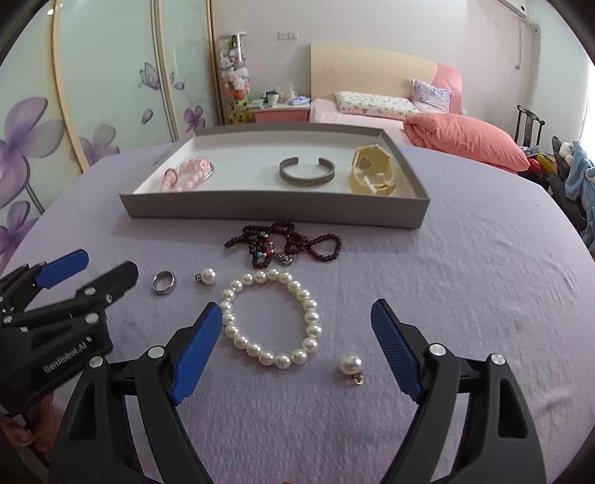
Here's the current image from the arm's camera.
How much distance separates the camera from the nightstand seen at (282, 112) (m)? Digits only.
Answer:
1.626
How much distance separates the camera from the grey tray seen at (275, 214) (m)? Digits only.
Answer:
0.200
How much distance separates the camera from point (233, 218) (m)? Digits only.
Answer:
0.211
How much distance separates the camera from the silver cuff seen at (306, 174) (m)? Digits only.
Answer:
0.266
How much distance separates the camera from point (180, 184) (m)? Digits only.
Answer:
0.258
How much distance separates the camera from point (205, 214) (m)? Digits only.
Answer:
0.207
